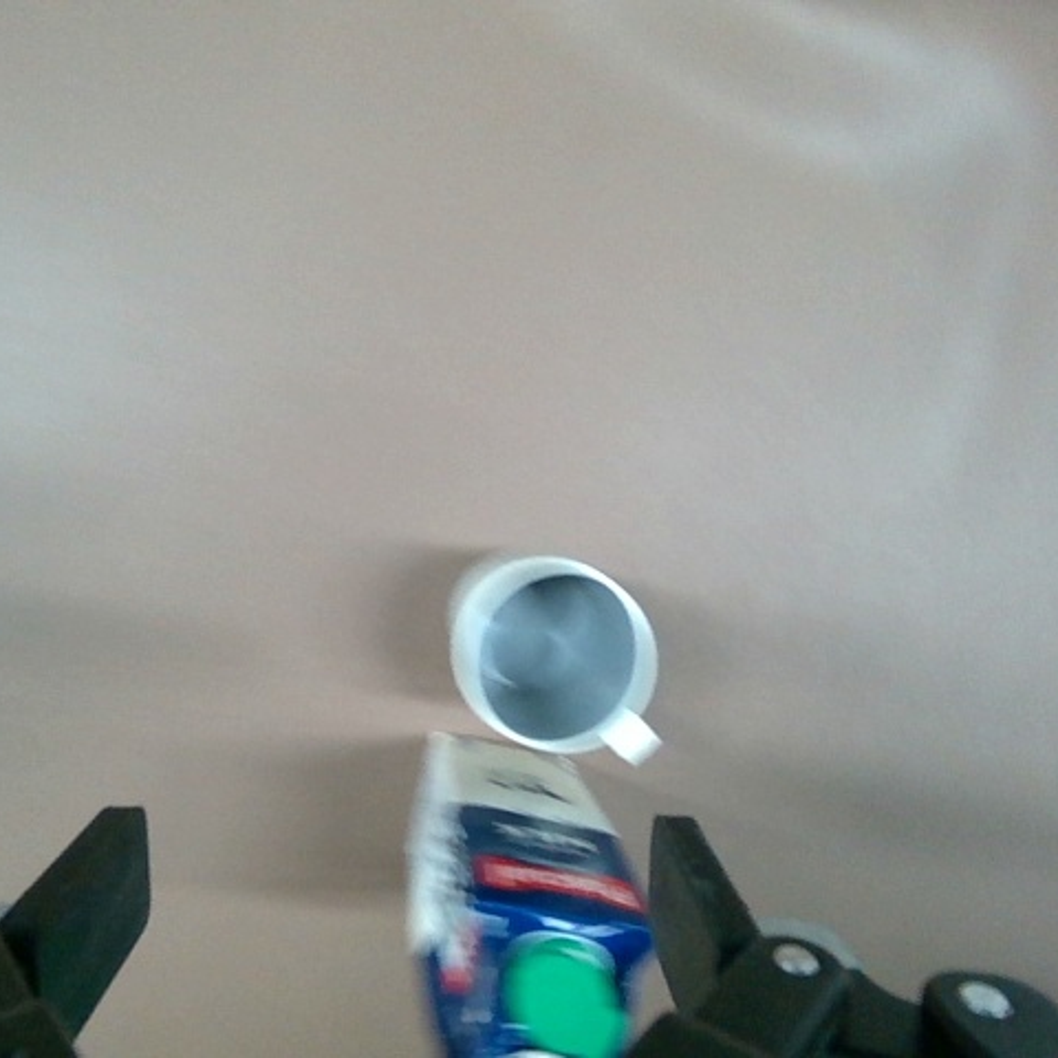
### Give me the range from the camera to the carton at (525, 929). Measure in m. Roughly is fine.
0.28 metres.

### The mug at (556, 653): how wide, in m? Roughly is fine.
0.09 metres.

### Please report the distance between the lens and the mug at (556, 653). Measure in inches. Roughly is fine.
18 inches.

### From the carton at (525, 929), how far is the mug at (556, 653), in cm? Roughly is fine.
19 centimetres.

